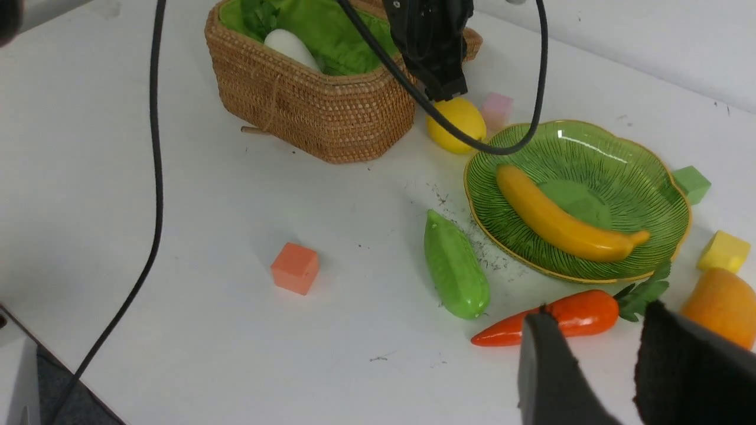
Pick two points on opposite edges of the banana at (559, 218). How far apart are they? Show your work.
True size ≈ 15.5 cm
Endpoints: (500, 189), (630, 253)
Size in the image = √((630 − 500)² + (253 − 189)²) = 145 px
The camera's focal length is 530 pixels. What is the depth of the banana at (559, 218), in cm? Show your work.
Depth = focal length × true size ÷ size in the image = 530 × 15.5 ÷ 145 = 56.7 cm
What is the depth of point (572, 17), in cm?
86.1
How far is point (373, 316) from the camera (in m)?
0.549
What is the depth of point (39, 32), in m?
0.890
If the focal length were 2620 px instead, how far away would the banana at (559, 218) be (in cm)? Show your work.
Depth = focal length × true size ÷ size in the image = 2620 × 15.5 ÷ 145 = 280.1 cm
